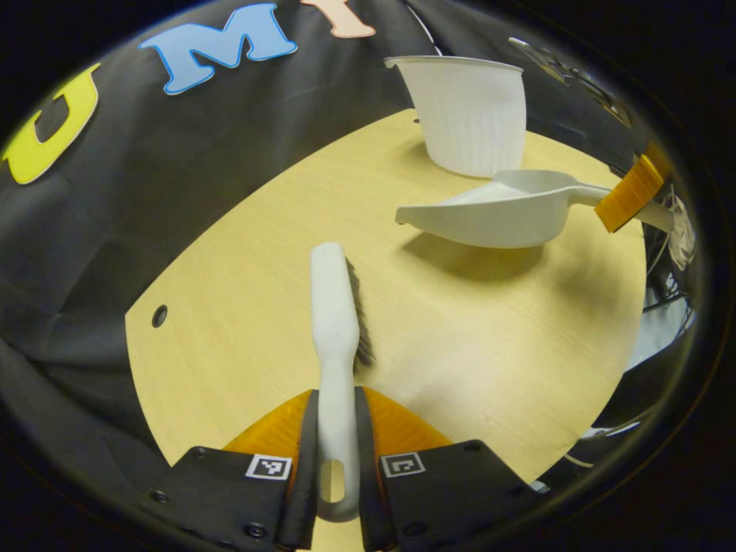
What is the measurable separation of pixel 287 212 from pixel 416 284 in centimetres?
26.5

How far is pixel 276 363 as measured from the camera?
0.241 metres

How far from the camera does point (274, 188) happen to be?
1.490 feet

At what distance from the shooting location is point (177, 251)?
397mm

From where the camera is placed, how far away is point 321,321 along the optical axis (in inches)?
6.96

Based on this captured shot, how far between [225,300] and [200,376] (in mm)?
131

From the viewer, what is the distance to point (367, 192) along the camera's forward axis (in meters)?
0.382

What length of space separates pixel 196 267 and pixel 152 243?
12.9 cm

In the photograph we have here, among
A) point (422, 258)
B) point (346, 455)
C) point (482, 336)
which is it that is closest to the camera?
point (346, 455)

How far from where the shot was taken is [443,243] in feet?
0.972

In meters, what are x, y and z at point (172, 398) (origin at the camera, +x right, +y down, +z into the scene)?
(-0.269, 0.199, 0.221)

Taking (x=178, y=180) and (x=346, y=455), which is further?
(x=178, y=180)

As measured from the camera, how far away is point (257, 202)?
1.442 feet

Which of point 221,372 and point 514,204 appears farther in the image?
point 221,372

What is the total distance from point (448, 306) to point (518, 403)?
141mm

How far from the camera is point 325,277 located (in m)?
0.213

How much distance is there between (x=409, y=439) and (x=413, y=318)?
16.9 cm

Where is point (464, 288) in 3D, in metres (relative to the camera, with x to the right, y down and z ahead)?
(0.107, 0.015, 0.256)

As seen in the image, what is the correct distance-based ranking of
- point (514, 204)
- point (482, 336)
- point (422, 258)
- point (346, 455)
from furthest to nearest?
point (422, 258) > point (482, 336) > point (514, 204) > point (346, 455)

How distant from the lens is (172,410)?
21.0 cm

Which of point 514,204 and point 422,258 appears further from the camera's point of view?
point 422,258

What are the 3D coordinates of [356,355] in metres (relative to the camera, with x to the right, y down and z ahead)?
(-0.010, 0.091, 0.236)

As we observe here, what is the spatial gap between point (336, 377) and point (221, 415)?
0.205 meters
